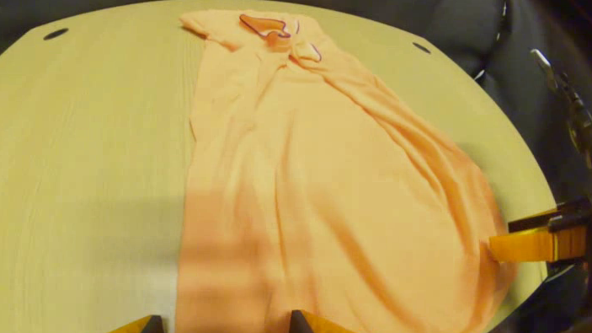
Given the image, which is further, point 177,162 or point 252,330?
point 177,162

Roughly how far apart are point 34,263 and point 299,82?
0.335m

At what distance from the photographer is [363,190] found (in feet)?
0.752

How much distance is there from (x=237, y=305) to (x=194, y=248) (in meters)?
0.051

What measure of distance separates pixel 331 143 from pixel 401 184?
0.080 m

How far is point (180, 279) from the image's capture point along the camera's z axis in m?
0.141

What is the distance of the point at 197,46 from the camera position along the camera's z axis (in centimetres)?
33.6

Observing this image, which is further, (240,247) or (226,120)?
(226,120)

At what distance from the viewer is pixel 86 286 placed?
11.6cm

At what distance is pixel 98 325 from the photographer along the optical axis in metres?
0.103

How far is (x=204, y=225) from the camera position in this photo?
0.558 ft

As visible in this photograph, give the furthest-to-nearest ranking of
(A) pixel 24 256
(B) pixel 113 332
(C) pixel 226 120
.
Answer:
(C) pixel 226 120, (A) pixel 24 256, (B) pixel 113 332

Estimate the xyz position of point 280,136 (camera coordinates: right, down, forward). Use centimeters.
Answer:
(-1.4, -3.1, 24.3)

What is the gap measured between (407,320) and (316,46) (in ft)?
1.365

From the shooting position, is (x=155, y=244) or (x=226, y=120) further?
(x=226, y=120)

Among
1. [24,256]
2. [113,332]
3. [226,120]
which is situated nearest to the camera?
[113,332]

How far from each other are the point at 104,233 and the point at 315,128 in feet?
0.695

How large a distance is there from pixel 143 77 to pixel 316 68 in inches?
8.60

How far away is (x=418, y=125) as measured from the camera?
0.321 m

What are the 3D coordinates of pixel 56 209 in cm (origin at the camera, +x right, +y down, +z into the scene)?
(-17.7, 3.0, 14.1)

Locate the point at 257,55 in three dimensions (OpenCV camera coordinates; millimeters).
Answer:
(-42, -172, 336)

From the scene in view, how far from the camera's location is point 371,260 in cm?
18.6

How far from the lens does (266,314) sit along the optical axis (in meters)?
0.142
